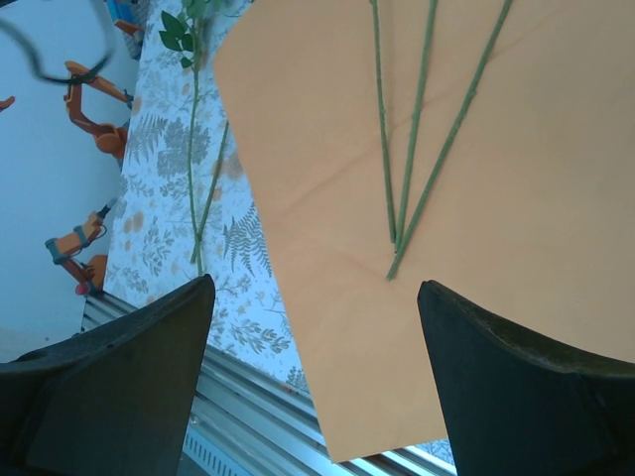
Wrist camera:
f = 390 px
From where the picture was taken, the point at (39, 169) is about 28.7 in away.
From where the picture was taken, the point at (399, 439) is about 13.9 in away.
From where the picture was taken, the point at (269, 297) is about 18.8 in away.
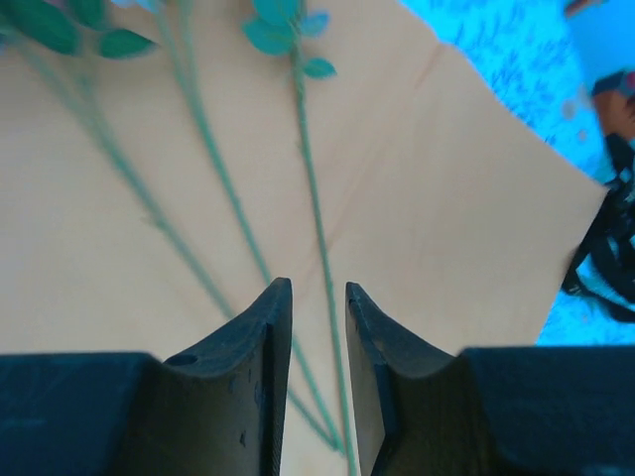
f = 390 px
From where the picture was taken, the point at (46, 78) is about 11.1 in away.
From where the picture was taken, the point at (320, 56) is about 14.1 in away.
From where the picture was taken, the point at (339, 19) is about 14.4 in away.
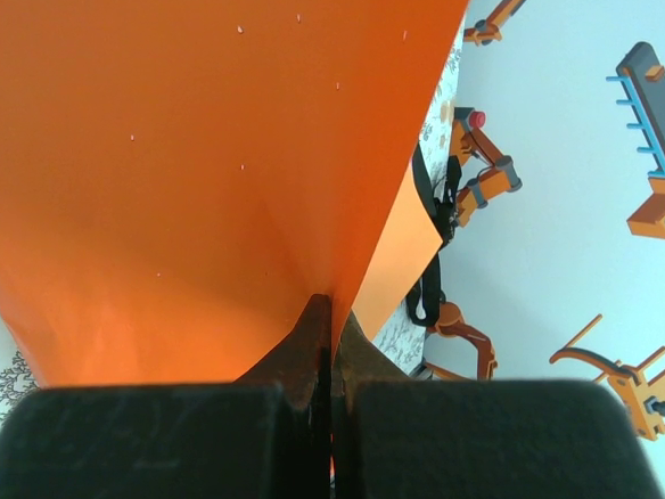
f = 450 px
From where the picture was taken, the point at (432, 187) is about 22.1 in away.
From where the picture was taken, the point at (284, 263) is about 7.3 in away.
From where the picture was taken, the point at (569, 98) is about 24.1 in away.
